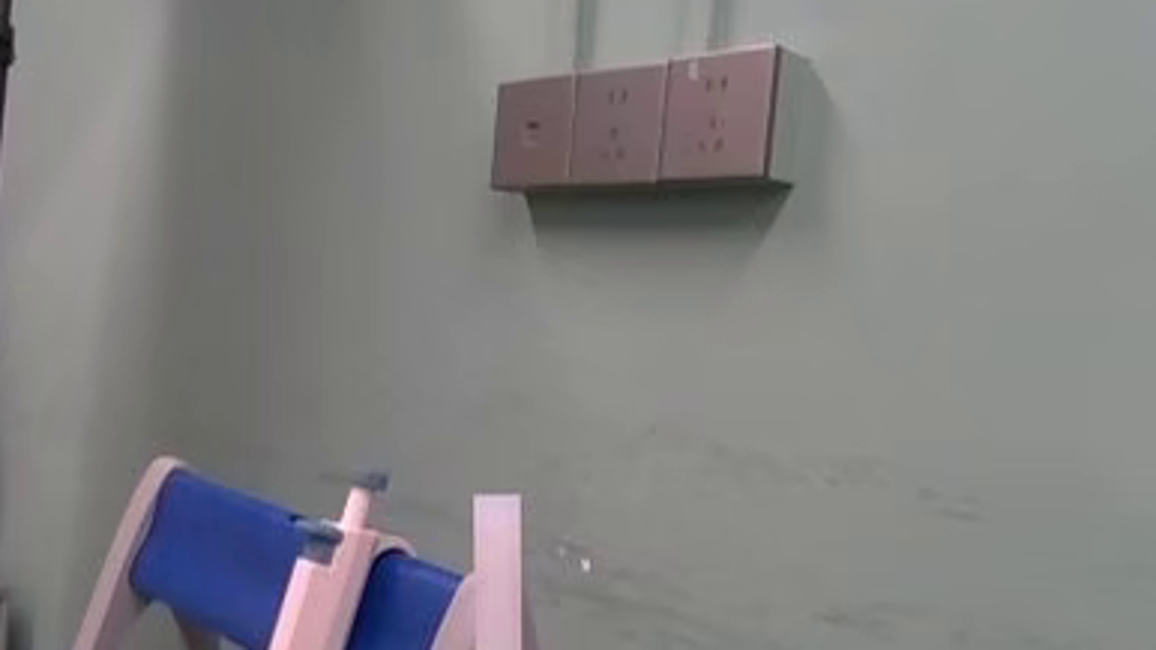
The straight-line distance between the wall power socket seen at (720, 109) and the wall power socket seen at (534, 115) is 17.4 cm.
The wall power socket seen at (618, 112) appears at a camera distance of 85.2 cm.
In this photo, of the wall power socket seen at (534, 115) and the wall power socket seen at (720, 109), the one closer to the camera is the wall power socket seen at (720, 109).
